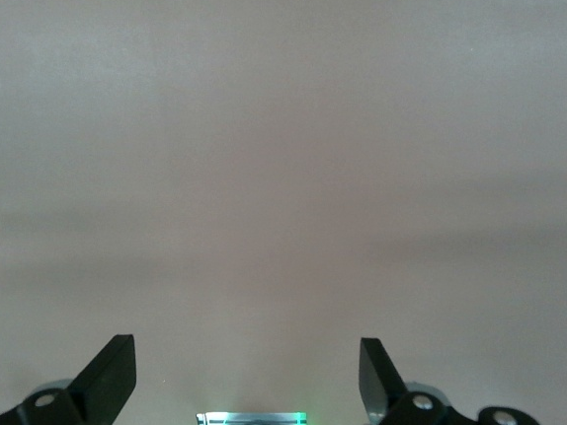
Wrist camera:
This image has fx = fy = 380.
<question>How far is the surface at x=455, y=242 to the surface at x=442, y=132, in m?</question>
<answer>0.164 metres.</answer>
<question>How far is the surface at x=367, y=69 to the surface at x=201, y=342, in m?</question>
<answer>0.495 metres.</answer>
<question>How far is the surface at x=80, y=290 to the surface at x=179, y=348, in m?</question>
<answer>0.188 metres.</answer>
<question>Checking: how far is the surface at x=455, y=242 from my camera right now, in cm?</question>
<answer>56.9 centimetres.</answer>
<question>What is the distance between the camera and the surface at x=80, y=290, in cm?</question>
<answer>61.7 centimetres.</answer>
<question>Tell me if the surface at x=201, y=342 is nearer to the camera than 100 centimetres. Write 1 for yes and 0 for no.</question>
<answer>1</answer>
